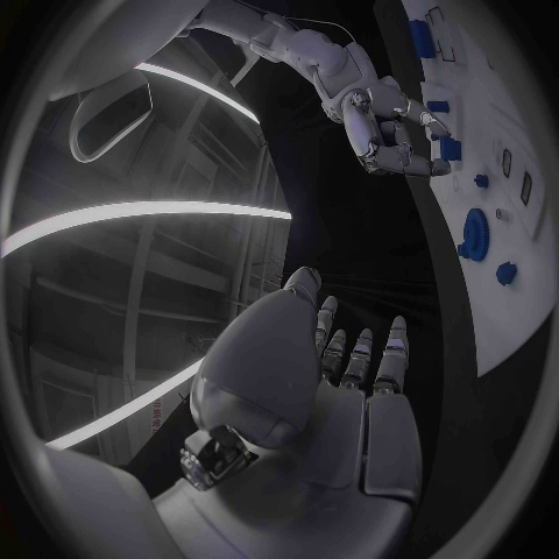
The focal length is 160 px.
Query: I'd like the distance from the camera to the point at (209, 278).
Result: 1.943 meters.
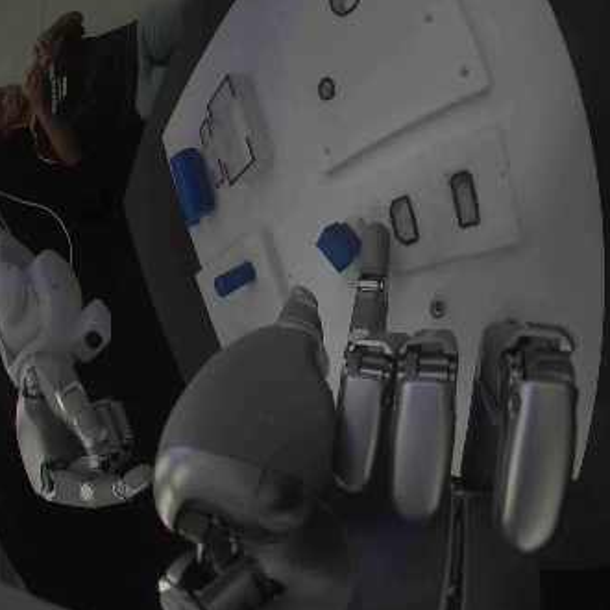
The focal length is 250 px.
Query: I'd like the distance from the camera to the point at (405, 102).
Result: 0.111 meters.
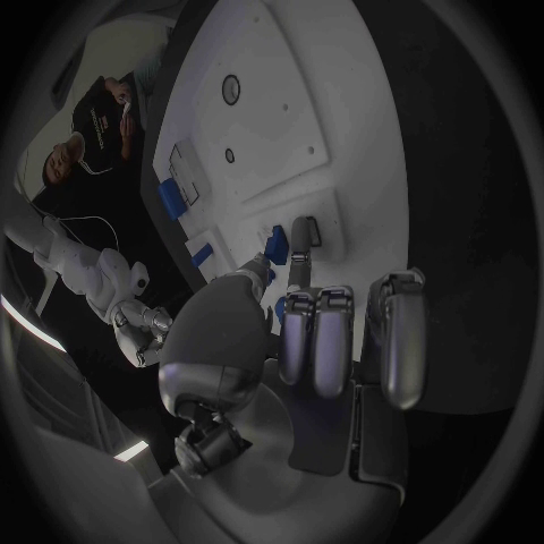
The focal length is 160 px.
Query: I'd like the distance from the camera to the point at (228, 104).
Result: 0.100 meters.
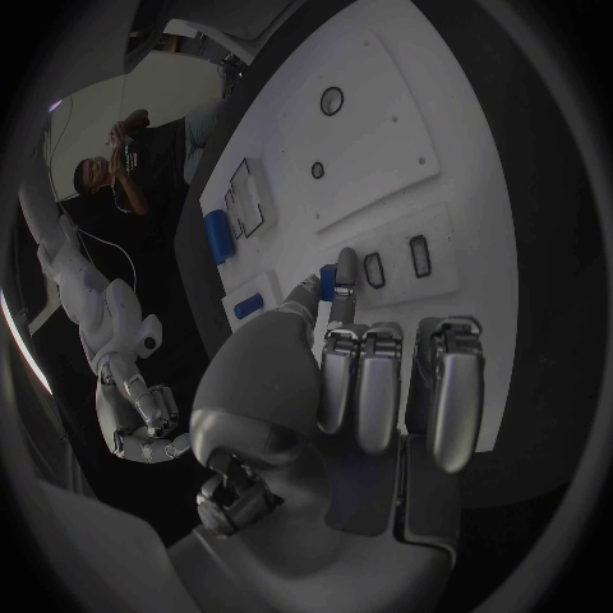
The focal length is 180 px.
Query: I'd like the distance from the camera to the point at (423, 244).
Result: 0.101 meters.
